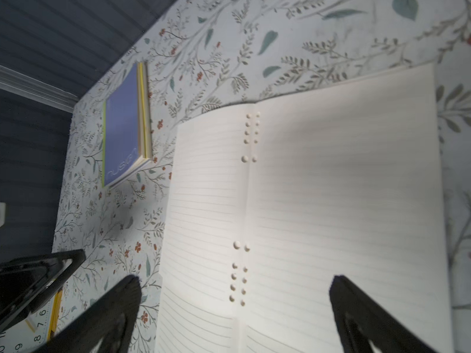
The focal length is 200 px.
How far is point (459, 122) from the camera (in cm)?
13.5
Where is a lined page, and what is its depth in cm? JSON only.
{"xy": [344, 196], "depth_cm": 16.3}
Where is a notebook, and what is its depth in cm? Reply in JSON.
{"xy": [305, 189], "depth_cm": 18.1}
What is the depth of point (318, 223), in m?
0.169
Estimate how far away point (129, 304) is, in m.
0.086
